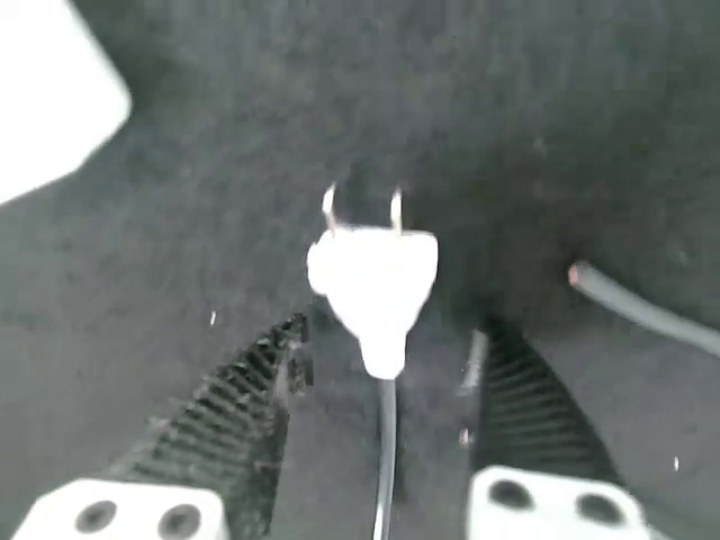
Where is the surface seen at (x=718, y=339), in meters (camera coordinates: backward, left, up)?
(-0.123, -0.088, -0.018)

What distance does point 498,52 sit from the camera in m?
0.087

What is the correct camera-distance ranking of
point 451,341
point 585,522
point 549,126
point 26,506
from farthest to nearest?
point 26,506
point 451,341
point 549,126
point 585,522

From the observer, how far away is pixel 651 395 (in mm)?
137

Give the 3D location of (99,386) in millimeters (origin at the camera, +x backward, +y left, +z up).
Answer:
(-143, 71, -35)

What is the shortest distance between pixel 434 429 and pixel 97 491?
9.6 centimetres

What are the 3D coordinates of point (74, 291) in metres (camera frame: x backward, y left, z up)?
(-0.123, 0.067, -0.007)

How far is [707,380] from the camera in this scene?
0.436ft

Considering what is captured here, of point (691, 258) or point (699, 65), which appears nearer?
point (699, 65)

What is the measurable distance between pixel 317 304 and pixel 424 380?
0.125ft

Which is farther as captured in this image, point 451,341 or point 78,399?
point 78,399

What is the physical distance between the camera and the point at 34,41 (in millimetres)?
86

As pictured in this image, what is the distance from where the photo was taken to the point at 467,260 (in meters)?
0.113

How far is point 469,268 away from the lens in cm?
11.4

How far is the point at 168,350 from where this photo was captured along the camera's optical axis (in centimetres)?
13.4

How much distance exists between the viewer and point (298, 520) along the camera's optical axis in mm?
183

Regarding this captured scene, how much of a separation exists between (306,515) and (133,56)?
157 mm

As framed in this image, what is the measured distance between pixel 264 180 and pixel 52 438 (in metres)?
0.118

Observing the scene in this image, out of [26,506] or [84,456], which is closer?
[84,456]

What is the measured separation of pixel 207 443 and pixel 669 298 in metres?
0.104

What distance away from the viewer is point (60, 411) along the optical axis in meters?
0.151

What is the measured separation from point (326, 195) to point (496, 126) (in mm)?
35

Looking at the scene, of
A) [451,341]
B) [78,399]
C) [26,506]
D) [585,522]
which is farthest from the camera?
[26,506]
